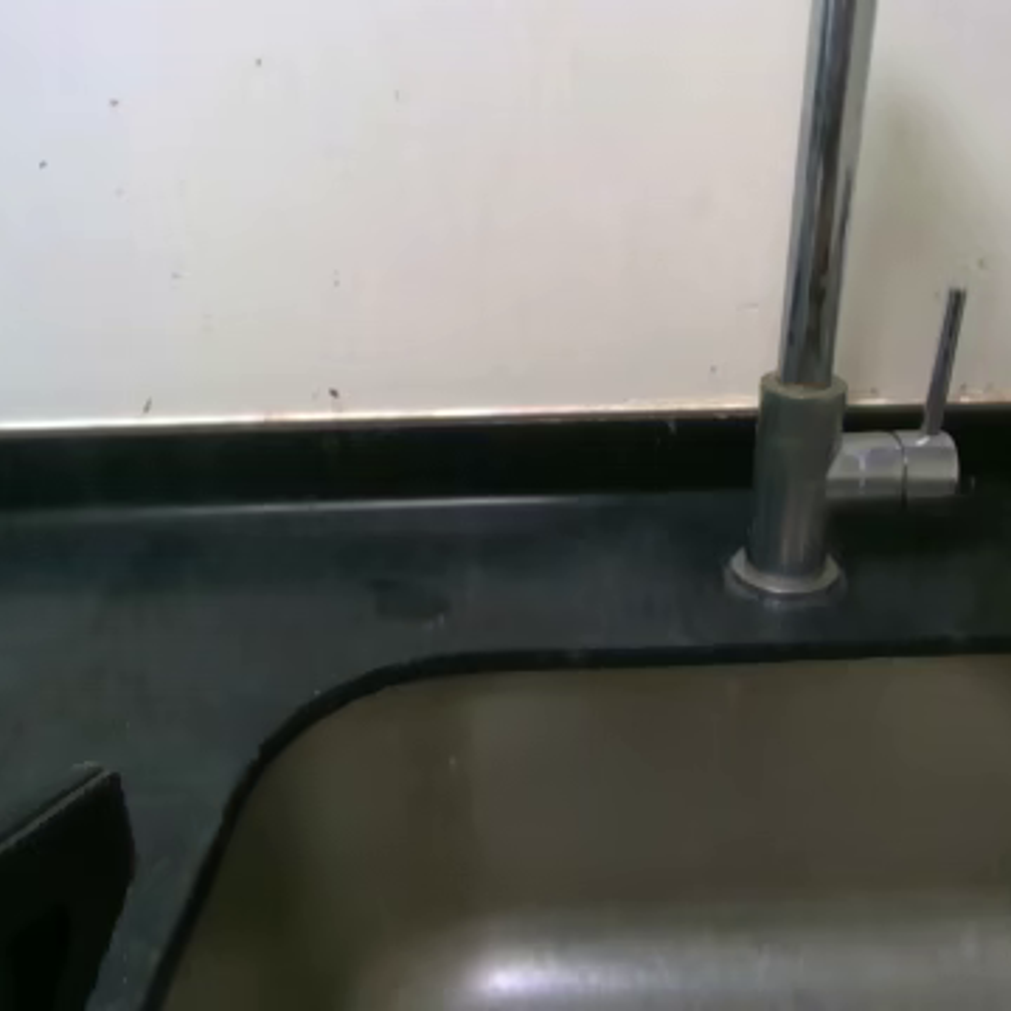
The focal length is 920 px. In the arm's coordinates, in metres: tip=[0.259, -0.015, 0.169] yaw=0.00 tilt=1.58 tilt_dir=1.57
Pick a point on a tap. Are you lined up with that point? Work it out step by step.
Tap: at (818, 282)
Where the gripper would land, going straight down: below the picture
Error right in the picture ≈ 0.088 m
Error up in the picture ≈ 0.290 m
Picture right, in the arm's axes = (cos(yaw), sin(yaw)) = (cos(0.00), sin(0.00)) = (1.000, 0.000)
Picture up, in the arm's axes = (-sin(yaw), cos(yaw)) = (0.000, 1.000)
Move = error right * picture right + error up * picture up = 0.088 * (1.000, 0.000) + 0.290 * (0.000, 1.000) = (0.088, 0.290) m
Target = tip + move = (0.259, -0.015) + (0.088, 0.290) = (0.347, 0.275) m
Length of the move = sqrt(0.088^2 + 0.290^2) = 0.303 m
Lined up (within 0.02 m)? 0.303 >= 0.02, so no
